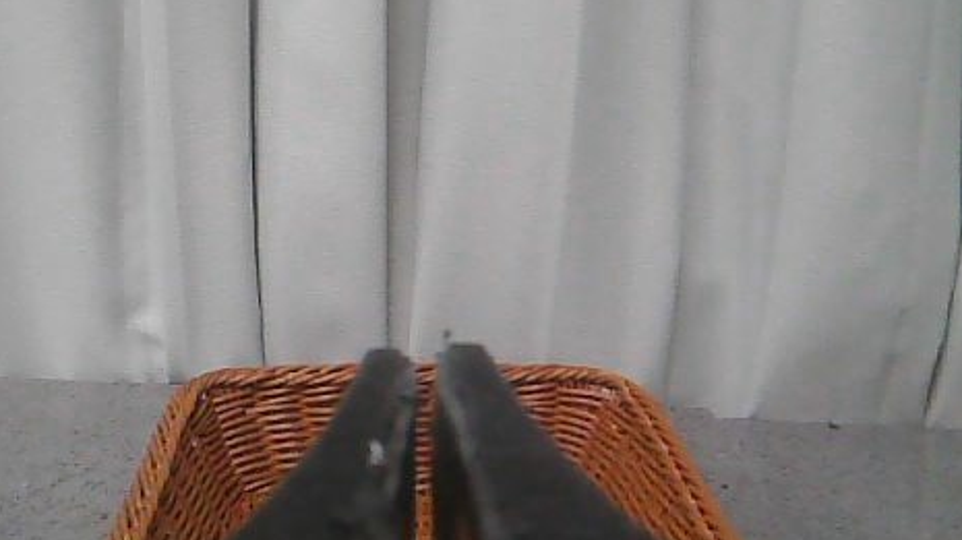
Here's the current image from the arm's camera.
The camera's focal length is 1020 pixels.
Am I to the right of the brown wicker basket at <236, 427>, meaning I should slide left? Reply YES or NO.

YES

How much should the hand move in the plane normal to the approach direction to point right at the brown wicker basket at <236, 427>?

You'd move 0.091 m to the left and 0.233 m down.

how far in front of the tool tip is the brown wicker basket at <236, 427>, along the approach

Close to 0.352 m.

